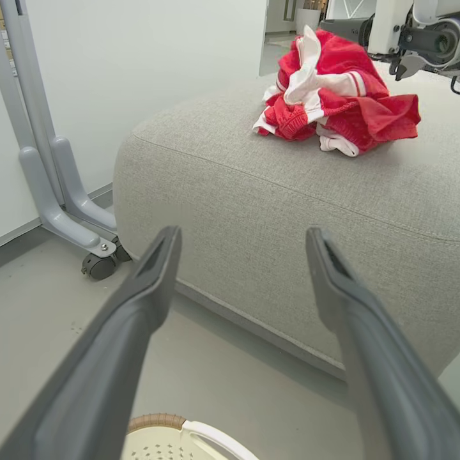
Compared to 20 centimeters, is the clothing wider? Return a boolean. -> False
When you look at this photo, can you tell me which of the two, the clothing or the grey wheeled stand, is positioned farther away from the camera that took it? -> The grey wheeled stand is deeper.
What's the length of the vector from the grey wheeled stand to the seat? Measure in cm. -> Roughly 59.3 centimeters.
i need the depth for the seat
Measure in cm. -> About 35.6 centimeters from the camera.
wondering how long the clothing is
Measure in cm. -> Best guess, 19.8 centimeters.
